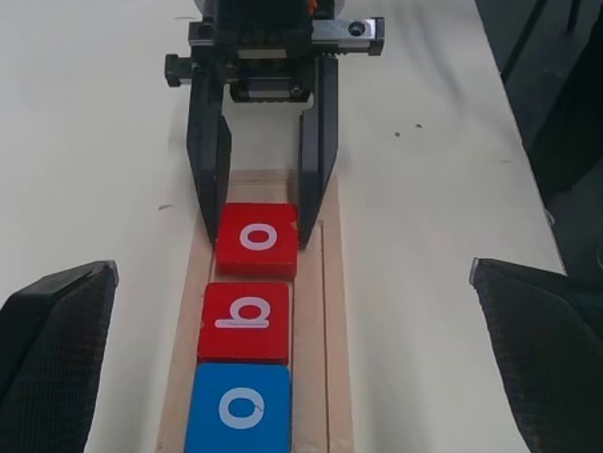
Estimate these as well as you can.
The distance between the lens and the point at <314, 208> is twenty-one centimetres.
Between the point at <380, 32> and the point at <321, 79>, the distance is three centimetres.
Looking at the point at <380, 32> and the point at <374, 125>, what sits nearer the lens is the point at <380, 32>.
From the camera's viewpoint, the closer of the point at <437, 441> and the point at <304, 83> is the point at <437, 441>.
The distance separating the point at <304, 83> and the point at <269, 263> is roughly eight centimetres.
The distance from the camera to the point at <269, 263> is twenty centimetres.
